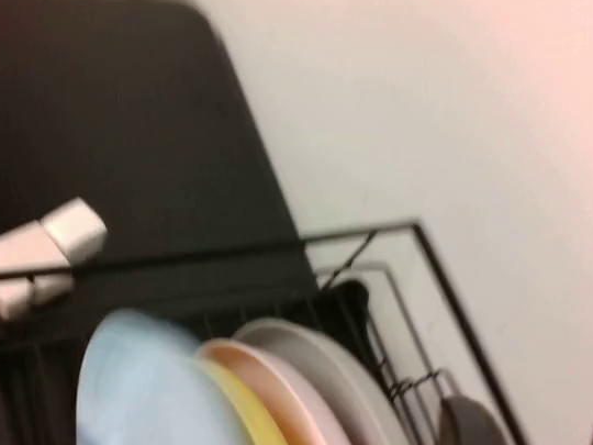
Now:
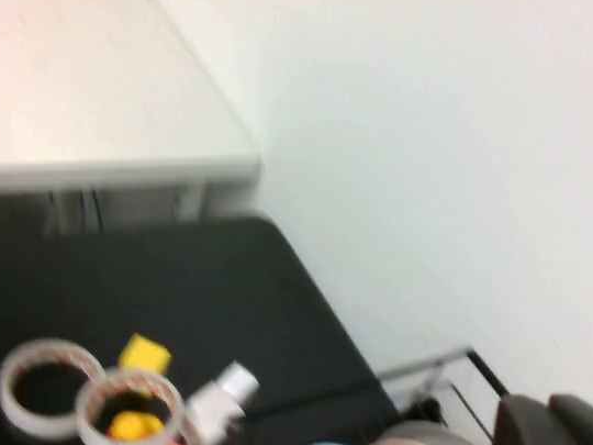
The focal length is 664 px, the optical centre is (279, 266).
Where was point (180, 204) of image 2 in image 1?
out of view
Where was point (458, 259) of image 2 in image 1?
[419, 82]
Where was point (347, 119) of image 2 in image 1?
out of view
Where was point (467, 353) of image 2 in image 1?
[413, 226]
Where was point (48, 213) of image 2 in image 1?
out of view
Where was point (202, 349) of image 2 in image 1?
[46, 173]
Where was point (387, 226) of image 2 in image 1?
[335, 27]
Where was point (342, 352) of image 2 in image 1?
[255, 204]
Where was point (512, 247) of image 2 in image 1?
[498, 64]
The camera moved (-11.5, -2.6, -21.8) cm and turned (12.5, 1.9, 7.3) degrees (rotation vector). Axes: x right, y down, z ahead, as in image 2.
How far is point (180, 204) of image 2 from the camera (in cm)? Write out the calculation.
Match in image 1: out of view, so can't triangulate
Depth ≈ 100.9 cm
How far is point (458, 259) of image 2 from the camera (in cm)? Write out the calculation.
Match in image 1: (419, 82)
Lens distortion: small
Without the rotation = (419, 82) rotated by (-12.5, -1.9, -7.3) degrees = (377, 218)
Disparity in x = 377 − 458 = -81 px
Pixels from centre = 377 − 279 = 98 px
Depth = (focal length × move right − pixels from centre × move ahead) / disparity = (664 × (-11.5) − 98 × (-21.8)) / (-81) = (-7636 − (-2136.4)) / (-81) = -5499.6 / (-81) = 67.9 cm
